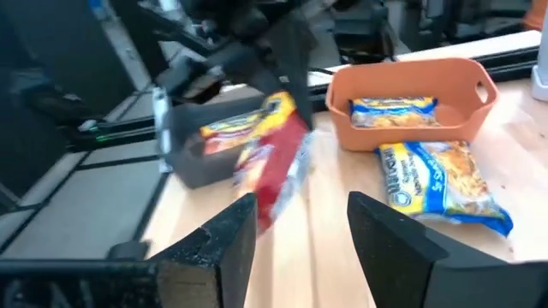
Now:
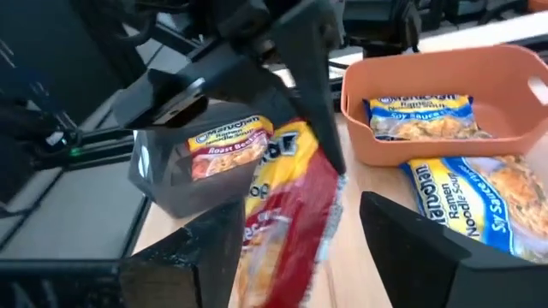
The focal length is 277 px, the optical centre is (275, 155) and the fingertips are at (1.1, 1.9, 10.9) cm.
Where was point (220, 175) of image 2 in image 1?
[229, 151]
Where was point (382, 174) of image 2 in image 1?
[359, 157]
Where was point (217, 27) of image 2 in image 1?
[233, 29]
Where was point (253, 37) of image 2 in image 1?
[256, 37]
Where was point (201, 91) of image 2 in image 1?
[219, 74]
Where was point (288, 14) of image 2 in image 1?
[280, 23]
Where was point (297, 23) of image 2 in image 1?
[283, 28]
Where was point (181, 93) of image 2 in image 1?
[205, 74]
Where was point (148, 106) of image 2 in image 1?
[185, 79]
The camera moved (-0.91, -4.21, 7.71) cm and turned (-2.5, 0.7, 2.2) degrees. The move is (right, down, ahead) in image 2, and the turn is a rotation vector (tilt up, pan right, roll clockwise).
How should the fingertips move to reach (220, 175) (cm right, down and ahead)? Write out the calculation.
Same point in image 1: (229, 151)
Lens distortion: small
With the camera's turn undone = (229, 151) rotated by (2.5, -0.7, -2.2) degrees = (225, 141)
Parallax in y = 141 − 175 = -34 px
Pixels from centre = 141 − 155 = -14 px
Depth = (focal length × move down − pixels from centre × move ahead) ÷ parallax = (277 × (-4.21) − (-14) × 7.71) ÷ (-34) = (-1166.17 − (-107.94)) ÷ (-34) = -1058.23 ÷ (-34) = 31.1 cm
Right of the camera = (x − centre x) × depth ÷ focal length = (220 − 275) × 31.1 ÷ 277 = -6.2 cm
Down from the camera = (y − centre y) × depth ÷ focal length = (175 − 155) × 31.1 ÷ 277 = 2.2 cm
Offset = (right, down, depth) − fingertips = (-6.2, 2.2, 31.1) − (1.1, 1.9, 10.9) = (-7.3, 0.3, 20.2) cm
Between the fingers? no
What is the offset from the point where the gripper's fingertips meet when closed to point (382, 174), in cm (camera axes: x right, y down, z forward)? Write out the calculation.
Same point in image 1: (359, 157)
Lens distortion: small
With the camera's turn undone = (359, 157) rotated by (2.5, -0.7, -2.2) degrees = (355, 142)
Parallax in y = 142 − 174 = -32 px
Pixels from centre = 142 − 155 = -13 px
Depth = (focal length × move down − pixels from centre × move ahead) ÷ parallax = (277 × (-4.21) − (-13) × 7.71) ÷ (-32) = (-1166.17 − (-100.23)) ÷ (-32) = -1065.94 ÷ (-32) = 33.3 cm
Right of the camera = (x − centre x) × depth ÷ focal length = (382 − 275) × 33.3 ÷ 277 = 12.9 cm
Down from the camera = (y − centre y) × depth ÷ focal length = (174 − 155) × 33.3 ÷ 277 = 2.3 cm
Offset = (right, down, depth) − fingertips = (12.9, 2.3, 33.3) − (1.1, 1.9, 10.9) = (11.8, 0.4, 22.4) cm
Between the fingers? no
